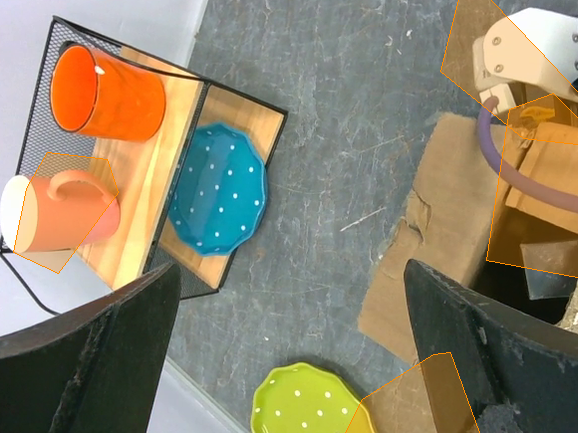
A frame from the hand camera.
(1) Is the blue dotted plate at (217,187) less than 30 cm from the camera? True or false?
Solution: False.
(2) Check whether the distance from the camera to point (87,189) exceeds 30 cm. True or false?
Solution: True.
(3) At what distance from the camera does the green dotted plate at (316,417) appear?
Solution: 52.4 cm.
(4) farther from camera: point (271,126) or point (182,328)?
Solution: Point (182,328).
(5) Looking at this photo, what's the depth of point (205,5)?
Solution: 63.8 cm.
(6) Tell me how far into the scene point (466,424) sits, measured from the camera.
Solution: 9.4 cm.
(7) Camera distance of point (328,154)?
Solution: 52.1 cm.
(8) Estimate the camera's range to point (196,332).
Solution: 65.2 cm.
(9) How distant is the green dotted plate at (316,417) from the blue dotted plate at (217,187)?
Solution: 35.3 cm.
